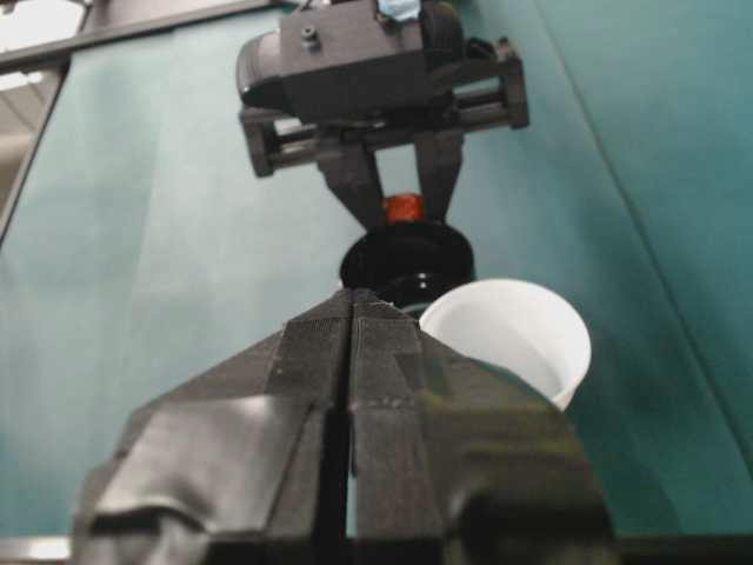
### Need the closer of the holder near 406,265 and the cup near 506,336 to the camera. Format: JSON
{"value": "cup"}

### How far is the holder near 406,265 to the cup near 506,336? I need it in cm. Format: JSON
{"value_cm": 8.8}

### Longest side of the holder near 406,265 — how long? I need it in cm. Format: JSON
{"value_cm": 7.5}

